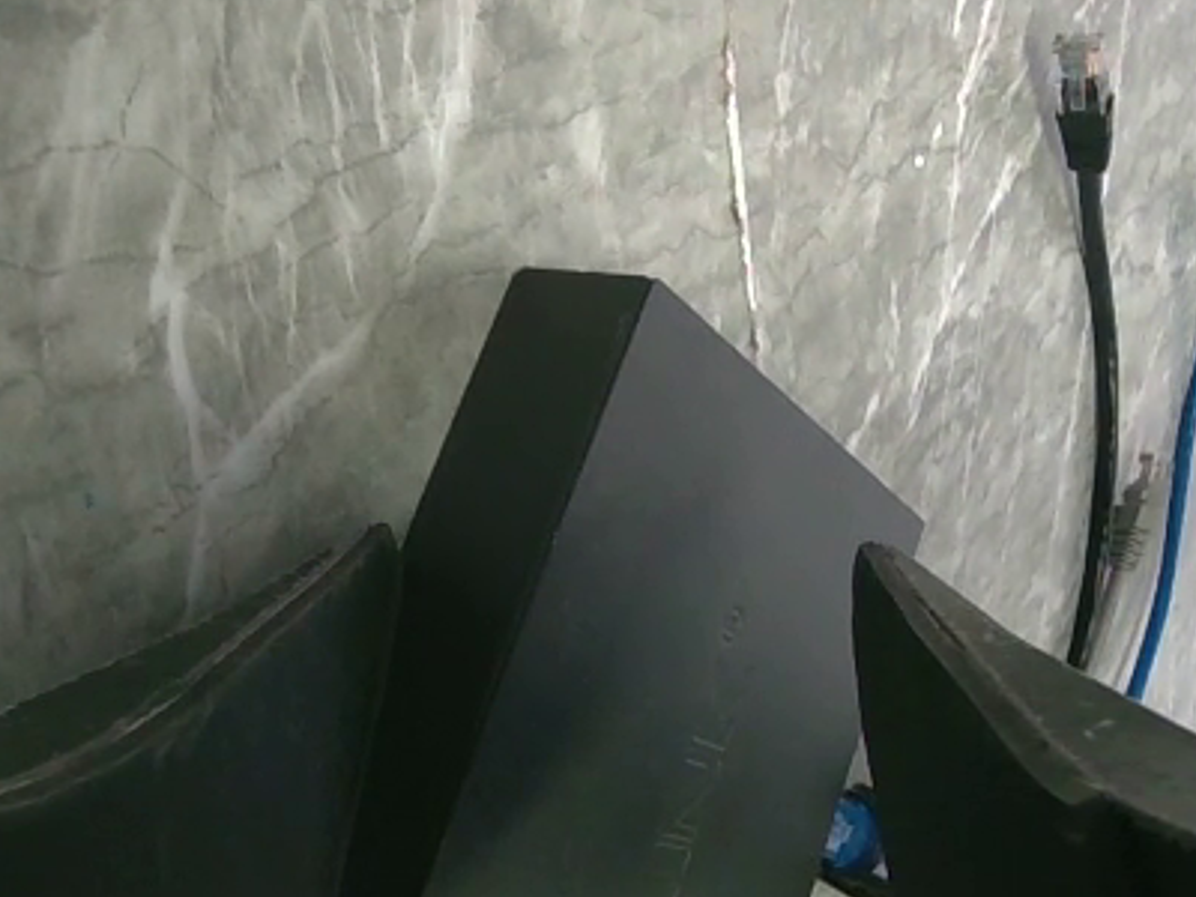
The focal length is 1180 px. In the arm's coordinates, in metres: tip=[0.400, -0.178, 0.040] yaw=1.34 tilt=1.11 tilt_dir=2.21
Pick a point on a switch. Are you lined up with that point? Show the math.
Switch: at (608, 778)
Spot straight below the gripper: (599, 561)
Offset right in the image ≈ 0.003 m
Offset up in the image ≈ -0.031 m
Image right, in the arm's axes = (cos(yaw), sin(yaw)) = (cos(1.34), sin(1.34)) = (0.229, 0.973)
Image up, in the arm's axes = (-sin(yaw), cos(yaw)) = (-0.973, 0.229)
Move = offset right × image right + offset up × image up = 0.003 × (0.229, 0.973) + (-0.031) × (-0.973, 0.229) = (0.031, -0.004) m
New position = tip + move = (0.400, -0.178) + (0.031, -0.004) = (0.431, -0.182) m
Length of the move = √(0.031² + (-0.004)²) = 0.031 m
Lined up (within 0.02 m)? 0.031 ≥ 0.02, so no
